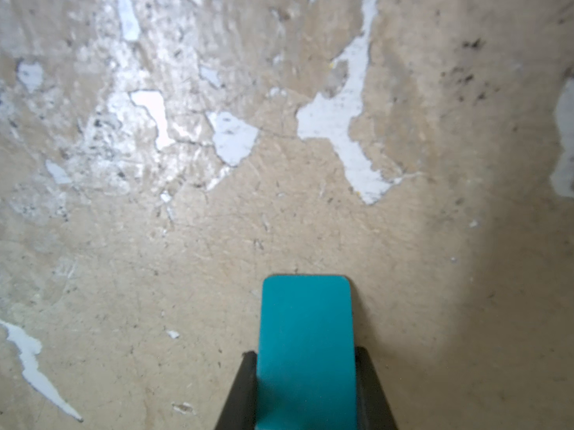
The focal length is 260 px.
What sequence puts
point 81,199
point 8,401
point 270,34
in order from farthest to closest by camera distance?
point 8,401 → point 81,199 → point 270,34

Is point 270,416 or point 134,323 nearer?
point 270,416

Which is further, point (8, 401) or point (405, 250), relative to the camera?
point (8, 401)

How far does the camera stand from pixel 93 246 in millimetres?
96

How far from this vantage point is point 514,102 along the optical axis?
0.068 metres

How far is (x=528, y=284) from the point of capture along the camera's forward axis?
0.083 metres

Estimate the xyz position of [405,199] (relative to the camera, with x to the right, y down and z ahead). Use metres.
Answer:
(0.036, -0.004, 0.079)

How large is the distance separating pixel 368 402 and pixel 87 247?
0.335ft

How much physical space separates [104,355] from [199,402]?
44 mm

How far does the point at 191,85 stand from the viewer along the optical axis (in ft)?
0.248

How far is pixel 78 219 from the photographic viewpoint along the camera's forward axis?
0.093 meters

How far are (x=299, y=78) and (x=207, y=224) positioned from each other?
0.051 m

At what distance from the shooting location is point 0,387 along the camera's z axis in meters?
0.125

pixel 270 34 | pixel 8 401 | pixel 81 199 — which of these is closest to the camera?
pixel 270 34

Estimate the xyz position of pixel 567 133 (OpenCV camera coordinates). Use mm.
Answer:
(77, -21, 69)

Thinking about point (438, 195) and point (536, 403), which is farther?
point (536, 403)

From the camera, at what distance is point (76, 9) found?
73 millimetres

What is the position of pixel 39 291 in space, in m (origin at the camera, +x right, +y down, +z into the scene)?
(-0.095, 0.028, 0.105)

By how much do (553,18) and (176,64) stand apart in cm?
9.6

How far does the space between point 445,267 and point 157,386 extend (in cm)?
12.4

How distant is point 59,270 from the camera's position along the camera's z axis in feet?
0.330

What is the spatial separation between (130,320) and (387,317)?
97 millimetres

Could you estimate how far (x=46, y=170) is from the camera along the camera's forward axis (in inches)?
3.46
